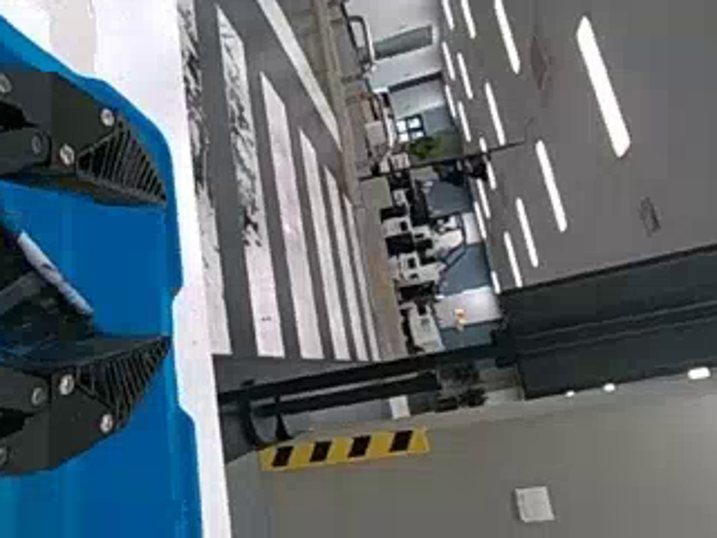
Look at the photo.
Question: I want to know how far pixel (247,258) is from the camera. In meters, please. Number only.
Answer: 2.65

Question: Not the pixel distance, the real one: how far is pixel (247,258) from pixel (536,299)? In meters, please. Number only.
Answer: 1.61

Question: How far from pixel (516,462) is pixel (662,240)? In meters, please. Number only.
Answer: 2.71

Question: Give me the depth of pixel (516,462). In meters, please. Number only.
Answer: 2.06

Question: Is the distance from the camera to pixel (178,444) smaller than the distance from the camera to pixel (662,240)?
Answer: yes

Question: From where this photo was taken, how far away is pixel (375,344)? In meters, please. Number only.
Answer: 6.30

